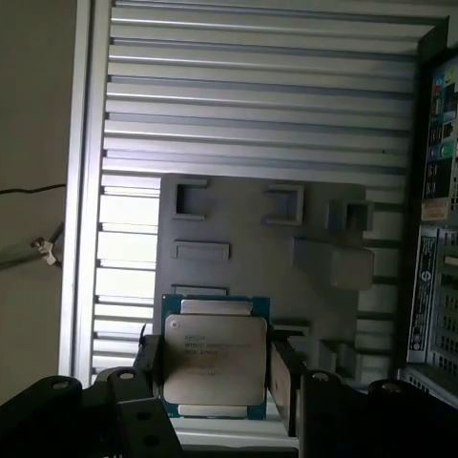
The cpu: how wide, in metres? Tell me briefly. Roughly 0.043 m.
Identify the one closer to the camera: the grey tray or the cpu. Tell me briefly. The cpu, by the look of it.
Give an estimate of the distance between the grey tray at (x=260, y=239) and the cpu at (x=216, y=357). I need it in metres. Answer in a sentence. My estimate is 0.256 m.
